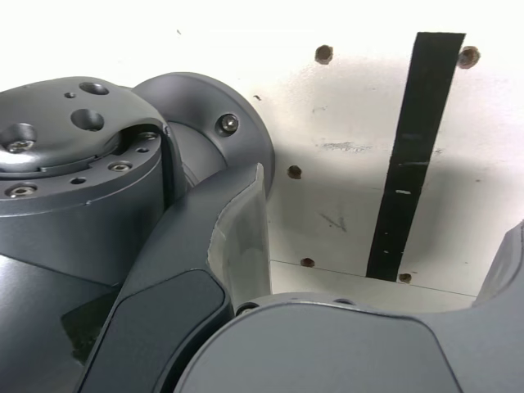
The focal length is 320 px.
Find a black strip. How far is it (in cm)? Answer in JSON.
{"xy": [417, 156], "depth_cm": 17.0}
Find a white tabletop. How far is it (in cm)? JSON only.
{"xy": [352, 107], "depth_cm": 16.6}
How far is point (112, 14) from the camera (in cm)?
17.2
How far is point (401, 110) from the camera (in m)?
0.16
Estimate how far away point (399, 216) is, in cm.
19.0
